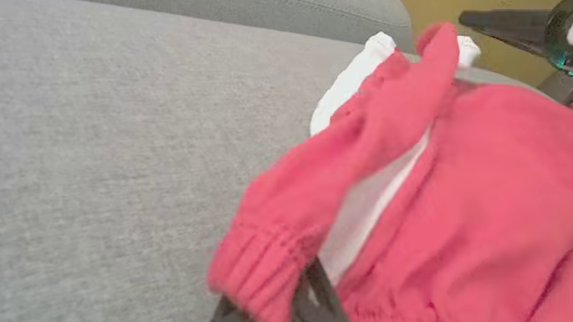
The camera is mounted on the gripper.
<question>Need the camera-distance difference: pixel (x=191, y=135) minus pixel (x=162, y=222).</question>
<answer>Pixel (x=191, y=135) is farther by 3.6 centimeters.</answer>
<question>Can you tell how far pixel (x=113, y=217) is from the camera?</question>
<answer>It's about 11.9 centimeters away.</answer>
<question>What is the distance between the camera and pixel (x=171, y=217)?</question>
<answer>Roughly 12.8 centimeters from the viewpoint.</answer>
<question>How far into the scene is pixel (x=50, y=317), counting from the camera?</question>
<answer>It's roughly 9.2 centimeters from the lens.</answer>
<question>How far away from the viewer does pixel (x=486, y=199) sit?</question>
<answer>14.5 centimeters.</answer>
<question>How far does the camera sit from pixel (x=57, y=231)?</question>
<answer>Looks like 10.9 centimeters.</answer>
